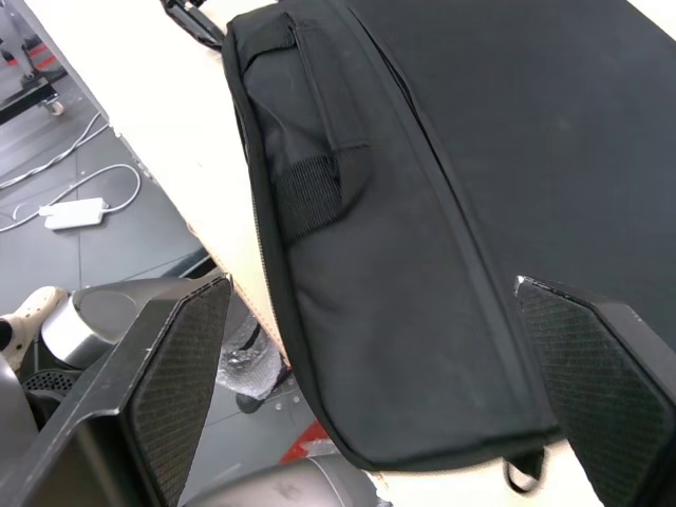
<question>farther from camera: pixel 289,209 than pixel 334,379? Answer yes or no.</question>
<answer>Yes</answer>
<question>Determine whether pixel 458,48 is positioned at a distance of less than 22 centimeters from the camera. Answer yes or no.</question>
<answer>No</answer>
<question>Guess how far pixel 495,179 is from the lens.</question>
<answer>Approximately 24.5 centimeters</answer>
